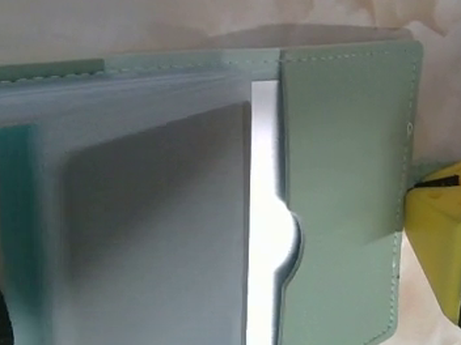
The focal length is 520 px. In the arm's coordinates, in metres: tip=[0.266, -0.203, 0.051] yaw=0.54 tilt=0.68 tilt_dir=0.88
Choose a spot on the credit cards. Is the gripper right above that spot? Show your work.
Credit cards: pixel (152, 272)
Spot straight below the gripper: (169, 259)
Offset right in the picture ≈ -0.004 m
Offset up in the picture ≈ -0.001 m
Picture right, in the arm's axes = (cos(yaw), sin(yaw)) = (cos(0.54), sin(0.54)) = (0.858, 0.514)
Picture up, in the arm's axes = (-sin(yaw), cos(yaw)) = (-0.514, 0.858)
Move = offset right × picture right + offset up × picture up = -0.004 × (0.858, 0.514) + (-0.001) × (-0.514, 0.858) = (-0.003, -0.003) m
Goal = tip + move = (0.266, -0.203) + (-0.003, -0.003) = (0.263, -0.206) m
Length of the move = √((-0.003)² + (-0.003)²) = 0.004 m
Lined up (within 0.02 m)? 0.004 < 0.02, so yes
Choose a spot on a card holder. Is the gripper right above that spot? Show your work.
Card holder: pixel (342, 194)
Spot straight below the gripper: (169, 259)
Offset right in the picture ≈ 0.061 m
Offset up in the picture ≈ 0.002 m
Picture right, in the arm's axes = (cos(yaw), sin(yaw)) = (cos(0.54), sin(0.54)) = (0.858, 0.514)
Picture up, in the arm's axes = (-sin(yaw), cos(yaw)) = (-0.514, 0.858)
Move = offset right × picture right + offset up × picture up = 0.061 × (0.858, 0.514) + 0.002 × (-0.514, 0.858) = (0.051, 0.033) m
Goal = tip + move = (0.266, -0.203) + (0.051, 0.033) = (0.317, -0.170) m
Length of the move = √(0.051² + 0.033²) = 0.061 m
Lined up (within 0.02 m)? 0.061 ≥ 0.02, so no
